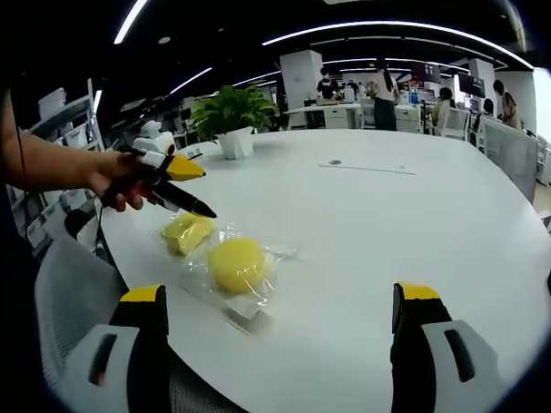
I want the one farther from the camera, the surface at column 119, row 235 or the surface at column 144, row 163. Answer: That would be the surface at column 119, row 235.
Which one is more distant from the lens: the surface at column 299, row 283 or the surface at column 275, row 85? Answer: The surface at column 275, row 85 is further away.
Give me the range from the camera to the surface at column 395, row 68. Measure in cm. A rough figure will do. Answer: 417 cm from the camera.
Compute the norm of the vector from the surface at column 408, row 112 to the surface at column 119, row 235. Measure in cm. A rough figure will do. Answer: Roughly 339 cm.
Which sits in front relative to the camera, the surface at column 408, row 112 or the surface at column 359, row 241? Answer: Pretty sure it's the surface at column 359, row 241.
